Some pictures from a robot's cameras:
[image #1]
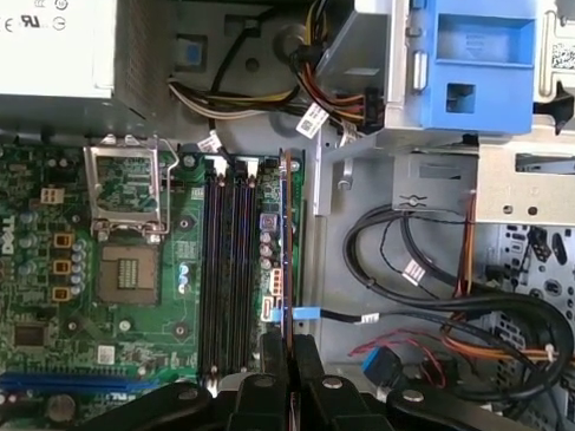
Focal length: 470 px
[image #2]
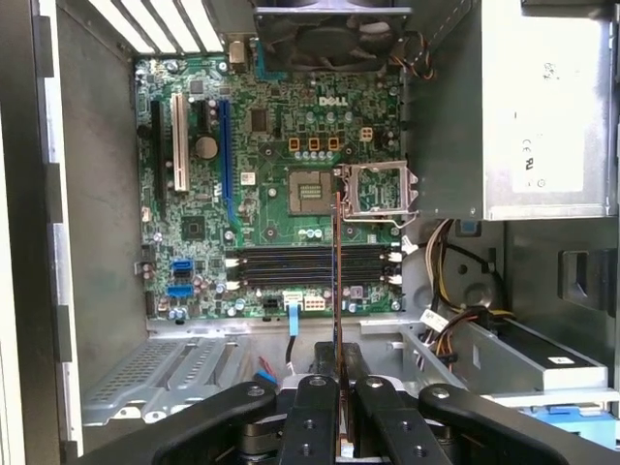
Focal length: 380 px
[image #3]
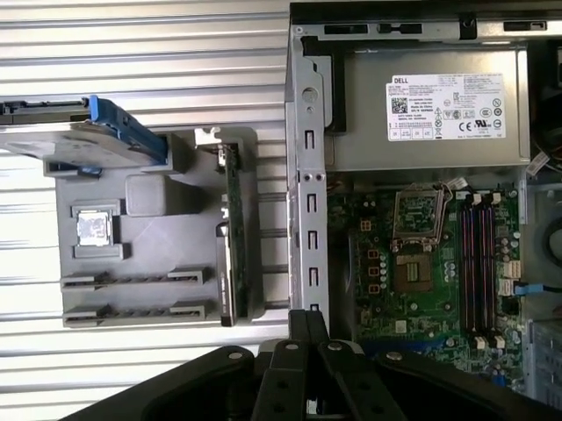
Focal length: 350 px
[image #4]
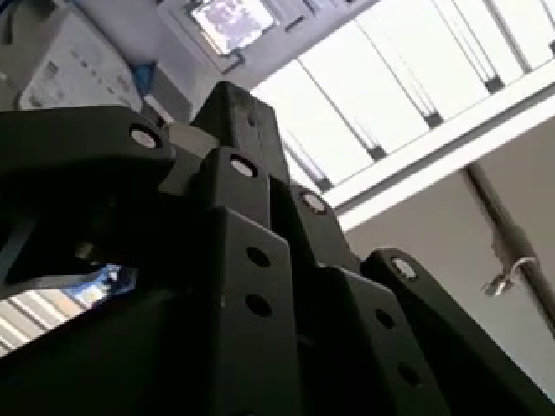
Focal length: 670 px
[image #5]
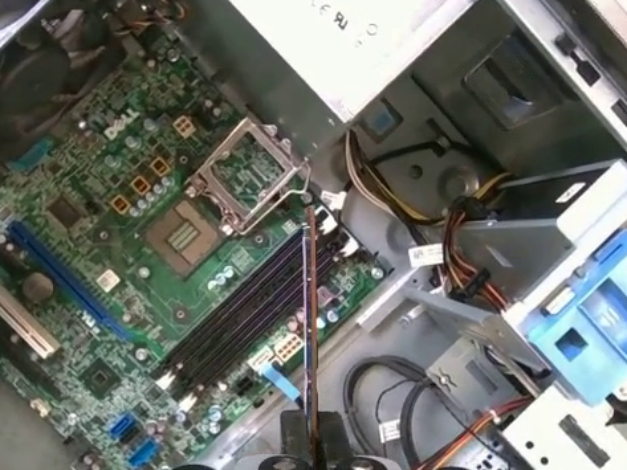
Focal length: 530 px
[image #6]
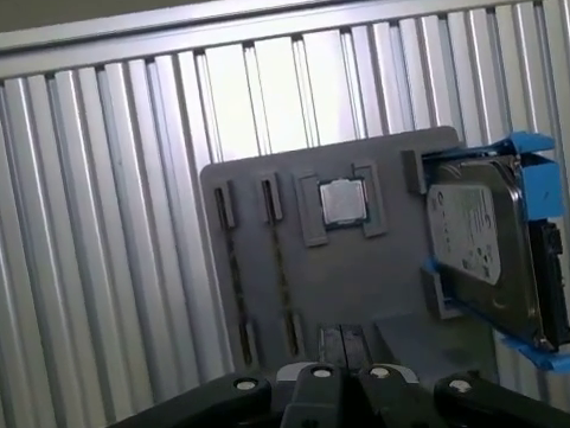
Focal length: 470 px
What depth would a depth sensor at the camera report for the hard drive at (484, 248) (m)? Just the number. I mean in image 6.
0.27

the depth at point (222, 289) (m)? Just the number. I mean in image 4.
0.08

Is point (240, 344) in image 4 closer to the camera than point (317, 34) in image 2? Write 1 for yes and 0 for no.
1

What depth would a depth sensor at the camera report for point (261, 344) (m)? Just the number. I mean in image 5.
0.35

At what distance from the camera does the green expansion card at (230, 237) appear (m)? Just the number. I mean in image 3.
0.30

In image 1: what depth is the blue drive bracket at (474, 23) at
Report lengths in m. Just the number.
0.18

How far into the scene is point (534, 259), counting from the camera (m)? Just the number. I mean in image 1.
0.32

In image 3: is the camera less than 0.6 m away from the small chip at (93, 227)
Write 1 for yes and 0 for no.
1

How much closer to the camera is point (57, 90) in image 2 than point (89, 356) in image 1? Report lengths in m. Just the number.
0.12

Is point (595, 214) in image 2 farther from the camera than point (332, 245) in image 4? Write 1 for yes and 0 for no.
1

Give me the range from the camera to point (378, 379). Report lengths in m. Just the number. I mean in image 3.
0.09

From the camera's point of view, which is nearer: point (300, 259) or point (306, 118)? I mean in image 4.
point (300, 259)

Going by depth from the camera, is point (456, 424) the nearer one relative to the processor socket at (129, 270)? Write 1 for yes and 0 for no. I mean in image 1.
1

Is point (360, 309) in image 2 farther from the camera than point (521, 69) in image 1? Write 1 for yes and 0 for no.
1

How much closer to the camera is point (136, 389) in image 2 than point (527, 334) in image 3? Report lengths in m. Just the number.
0.13

